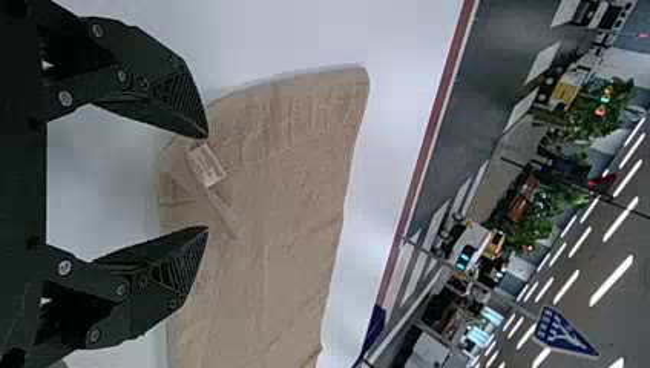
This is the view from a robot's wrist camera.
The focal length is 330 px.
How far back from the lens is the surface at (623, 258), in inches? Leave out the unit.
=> 224.8
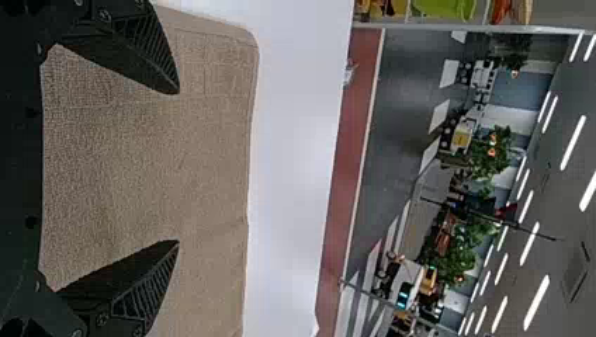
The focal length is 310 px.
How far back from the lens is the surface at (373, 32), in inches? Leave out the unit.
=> 103.2
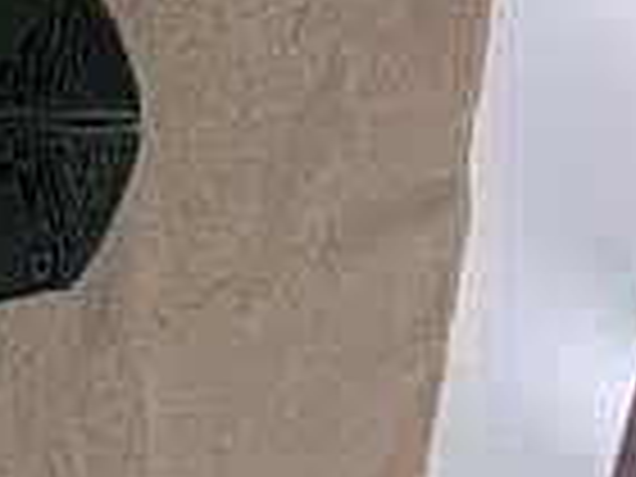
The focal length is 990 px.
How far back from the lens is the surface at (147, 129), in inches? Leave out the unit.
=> 10.9
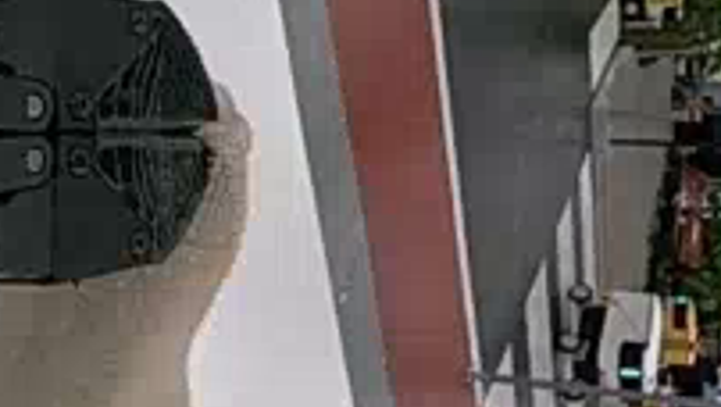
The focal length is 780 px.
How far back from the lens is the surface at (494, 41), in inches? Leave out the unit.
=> 153.9
